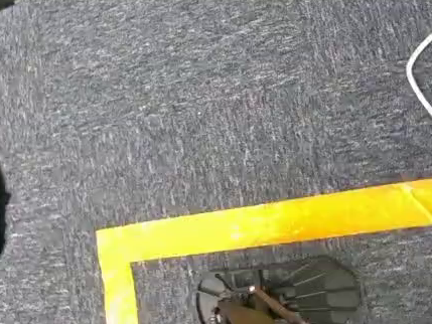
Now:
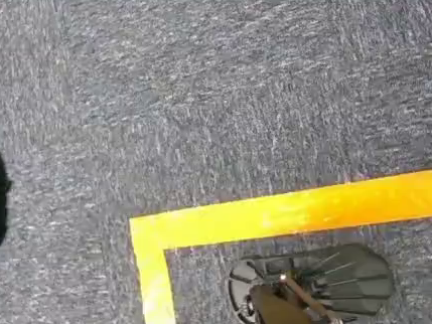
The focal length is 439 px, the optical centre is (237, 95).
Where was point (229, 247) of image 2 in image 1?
[197, 259]
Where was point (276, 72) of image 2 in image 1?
[251, 85]
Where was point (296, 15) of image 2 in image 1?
[271, 30]
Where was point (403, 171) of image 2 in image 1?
[371, 184]
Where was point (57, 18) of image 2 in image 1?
[31, 25]
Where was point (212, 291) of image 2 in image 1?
[179, 305]
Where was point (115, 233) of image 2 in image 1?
[80, 246]
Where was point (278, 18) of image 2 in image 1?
[254, 33]
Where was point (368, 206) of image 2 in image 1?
[337, 218]
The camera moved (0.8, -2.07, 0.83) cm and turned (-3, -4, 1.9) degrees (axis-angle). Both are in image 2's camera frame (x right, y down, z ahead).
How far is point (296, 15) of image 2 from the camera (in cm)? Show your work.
Same point in image 1: (271, 30)
Lens distortion: small
With the camera's turn undone = (271, 30) rotated by (3, 4, -1.9) degrees = (300, 4)
Parallax in y = 4 − 15 = -11 px
Pixels from centre = 4 − 95 = -91 px
Depth = (focal length × move down − pixels from centre × move ahead) ÷ parallax = (439 × (-2.07) − (-91) × 0.83) ÷ (-11) = (-908.73 − (-75.53)) ÷ (-11) = -833.2 ÷ (-11) = 75.7 cm
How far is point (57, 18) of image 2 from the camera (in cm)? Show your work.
Same point in image 1: (31, 25)
Lens distortion: small
With the camera's turn undone = (31, 25) rotated by (3, 4, -1.9) degrees = (63, 10)
Parallax in y = 10 − 18 = -8 px, too small to triangulate
Estimated depth ≈ 98.7 cm
